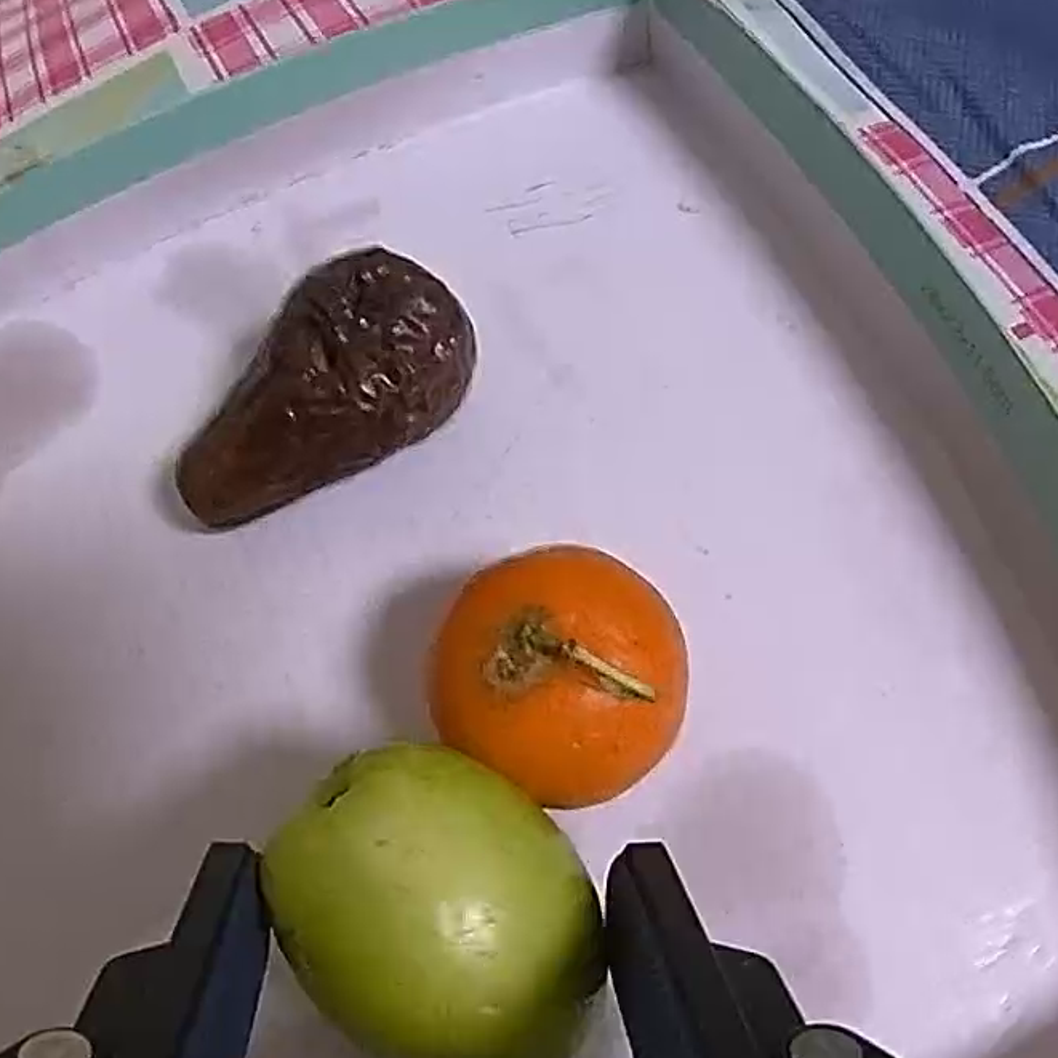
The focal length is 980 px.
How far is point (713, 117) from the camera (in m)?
0.182
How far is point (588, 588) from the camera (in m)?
0.125
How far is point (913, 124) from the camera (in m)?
0.182
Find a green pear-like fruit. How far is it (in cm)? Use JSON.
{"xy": [437, 916], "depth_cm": 10.0}
